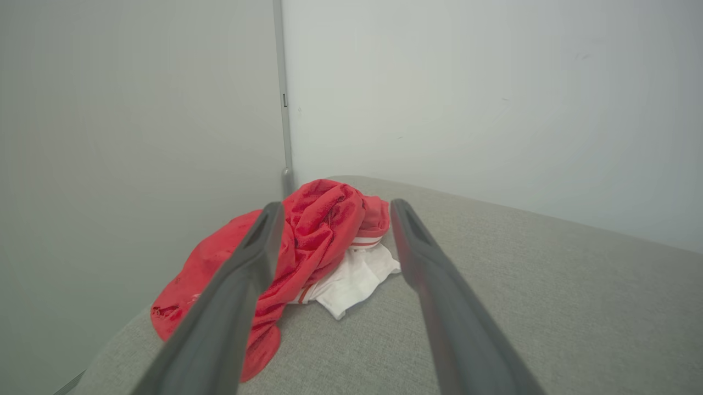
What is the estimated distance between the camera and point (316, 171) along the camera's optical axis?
86.1 centimetres

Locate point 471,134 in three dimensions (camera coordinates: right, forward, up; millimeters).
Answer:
(279, 609, 124)

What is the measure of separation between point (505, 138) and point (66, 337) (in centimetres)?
92.4

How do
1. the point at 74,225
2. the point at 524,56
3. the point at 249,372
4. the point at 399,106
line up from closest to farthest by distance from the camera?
the point at 249,372 → the point at 74,225 → the point at 524,56 → the point at 399,106

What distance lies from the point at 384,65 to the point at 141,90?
19.74 inches

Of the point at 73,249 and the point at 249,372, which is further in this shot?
the point at 73,249

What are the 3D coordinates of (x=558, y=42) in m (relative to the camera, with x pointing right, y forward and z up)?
(0.393, 0.482, 0.274)

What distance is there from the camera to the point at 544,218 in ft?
1.41

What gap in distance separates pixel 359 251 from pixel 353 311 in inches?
2.84

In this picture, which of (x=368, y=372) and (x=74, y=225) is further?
(x=74, y=225)

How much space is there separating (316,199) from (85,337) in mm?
539

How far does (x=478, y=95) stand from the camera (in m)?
0.57

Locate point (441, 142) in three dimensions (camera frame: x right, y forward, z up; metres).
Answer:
(0.222, 0.646, 0.111)

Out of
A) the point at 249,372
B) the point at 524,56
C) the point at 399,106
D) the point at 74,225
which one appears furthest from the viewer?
the point at 399,106

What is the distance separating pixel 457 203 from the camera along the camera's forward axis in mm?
466

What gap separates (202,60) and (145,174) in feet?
0.85

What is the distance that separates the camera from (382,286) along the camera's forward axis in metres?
0.28

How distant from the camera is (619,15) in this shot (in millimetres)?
429

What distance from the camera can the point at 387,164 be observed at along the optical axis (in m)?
0.73

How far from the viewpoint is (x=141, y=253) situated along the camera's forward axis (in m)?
0.53

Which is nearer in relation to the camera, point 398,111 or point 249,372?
point 249,372

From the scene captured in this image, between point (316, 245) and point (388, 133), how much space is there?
49.0cm

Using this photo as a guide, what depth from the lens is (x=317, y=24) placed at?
67.7cm
